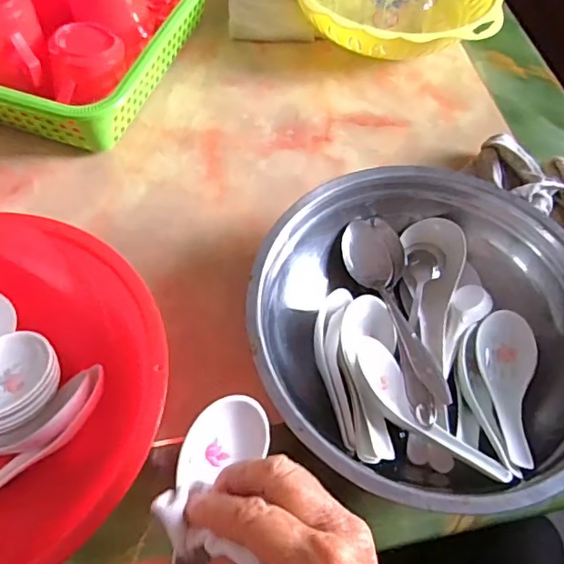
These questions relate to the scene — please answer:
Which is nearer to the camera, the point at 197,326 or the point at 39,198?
the point at 197,326

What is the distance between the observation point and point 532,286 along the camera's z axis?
41.7 centimetres

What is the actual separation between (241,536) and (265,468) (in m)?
0.032

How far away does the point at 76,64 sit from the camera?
47.4 cm

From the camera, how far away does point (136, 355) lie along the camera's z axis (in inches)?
14.57

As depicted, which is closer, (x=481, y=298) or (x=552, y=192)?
(x=481, y=298)

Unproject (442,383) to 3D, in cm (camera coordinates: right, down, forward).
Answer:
(11.4, 7.2, 38.0)

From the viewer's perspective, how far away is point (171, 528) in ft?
0.820

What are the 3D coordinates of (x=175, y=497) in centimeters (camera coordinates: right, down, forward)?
(-5.2, 10.4, 26.0)

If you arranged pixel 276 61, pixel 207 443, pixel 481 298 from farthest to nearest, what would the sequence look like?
pixel 276 61 → pixel 481 298 → pixel 207 443

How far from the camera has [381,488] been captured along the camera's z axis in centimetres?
31.6

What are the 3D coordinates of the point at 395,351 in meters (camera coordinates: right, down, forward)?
(0.085, 0.052, 0.404)

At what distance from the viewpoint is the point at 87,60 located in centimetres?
47.6

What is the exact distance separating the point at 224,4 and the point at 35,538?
1.891 ft

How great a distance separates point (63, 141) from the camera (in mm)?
509

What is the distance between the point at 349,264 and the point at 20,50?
1.101 ft

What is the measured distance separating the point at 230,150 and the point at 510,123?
0.308 m

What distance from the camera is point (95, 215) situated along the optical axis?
479mm

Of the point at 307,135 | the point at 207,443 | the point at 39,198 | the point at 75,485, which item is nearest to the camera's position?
the point at 207,443

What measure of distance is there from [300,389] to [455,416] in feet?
0.361

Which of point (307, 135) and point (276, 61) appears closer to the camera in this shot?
point (307, 135)

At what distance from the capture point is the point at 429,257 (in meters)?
0.464

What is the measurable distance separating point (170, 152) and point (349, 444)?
32.9 cm
